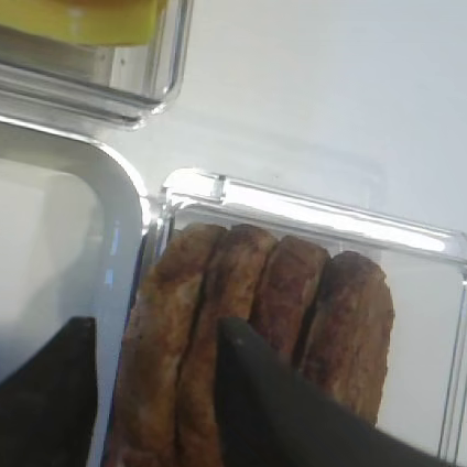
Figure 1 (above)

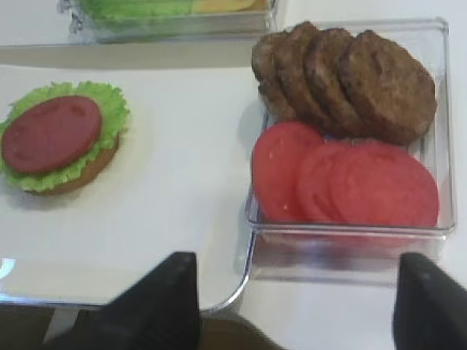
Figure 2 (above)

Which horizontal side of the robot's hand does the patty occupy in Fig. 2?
right
